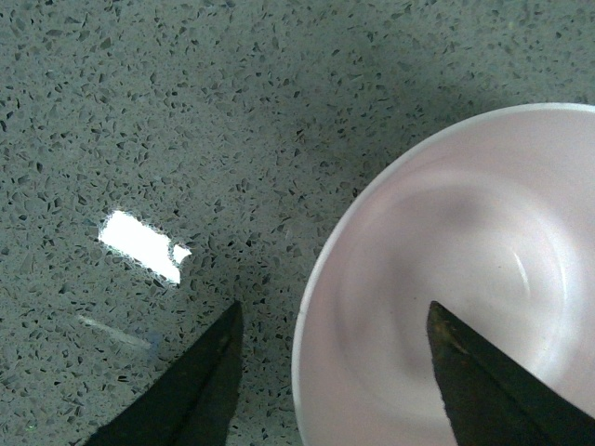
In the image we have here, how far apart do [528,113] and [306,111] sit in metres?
0.063

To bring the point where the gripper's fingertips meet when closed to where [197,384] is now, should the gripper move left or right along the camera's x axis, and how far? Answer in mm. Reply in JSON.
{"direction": "left", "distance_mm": 27}

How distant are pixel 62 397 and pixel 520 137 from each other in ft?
0.519

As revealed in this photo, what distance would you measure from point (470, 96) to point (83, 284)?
142mm

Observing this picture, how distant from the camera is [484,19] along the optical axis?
122 mm

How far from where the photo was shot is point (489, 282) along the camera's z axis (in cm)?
12.7

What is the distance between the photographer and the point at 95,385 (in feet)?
0.396

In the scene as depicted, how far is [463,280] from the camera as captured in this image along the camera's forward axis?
0.127m

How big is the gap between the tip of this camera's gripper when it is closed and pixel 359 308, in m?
0.028

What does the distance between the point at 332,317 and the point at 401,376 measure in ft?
0.114

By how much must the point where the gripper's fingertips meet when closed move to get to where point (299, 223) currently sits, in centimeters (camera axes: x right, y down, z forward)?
(-0.7, -2.4, 2.1)

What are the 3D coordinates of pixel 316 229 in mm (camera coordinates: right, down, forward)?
(6, 0, 122)

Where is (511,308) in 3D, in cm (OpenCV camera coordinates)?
(7.4, 2.8, 12.8)

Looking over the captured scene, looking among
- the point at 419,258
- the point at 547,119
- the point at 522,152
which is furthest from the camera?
the point at 419,258

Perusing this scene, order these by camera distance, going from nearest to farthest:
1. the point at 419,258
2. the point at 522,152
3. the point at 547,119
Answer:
the point at 547,119 → the point at 522,152 → the point at 419,258

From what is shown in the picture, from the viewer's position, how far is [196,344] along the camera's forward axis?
81 mm

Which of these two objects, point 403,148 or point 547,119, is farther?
point 403,148

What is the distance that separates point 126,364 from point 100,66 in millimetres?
95

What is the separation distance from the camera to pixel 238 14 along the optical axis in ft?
0.377

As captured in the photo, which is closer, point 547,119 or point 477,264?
point 547,119

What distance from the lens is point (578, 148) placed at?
0.307ft

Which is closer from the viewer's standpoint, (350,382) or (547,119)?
(547,119)

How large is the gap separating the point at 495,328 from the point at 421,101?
0.083 m

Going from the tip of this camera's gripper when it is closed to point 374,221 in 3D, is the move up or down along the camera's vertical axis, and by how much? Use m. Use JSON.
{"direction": "up", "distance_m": 0.024}

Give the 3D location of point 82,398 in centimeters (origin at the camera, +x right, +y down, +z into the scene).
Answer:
(-7.1, 5.6, 12.1)

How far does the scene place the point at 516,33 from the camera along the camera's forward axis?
123 millimetres

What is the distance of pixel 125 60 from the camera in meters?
0.113
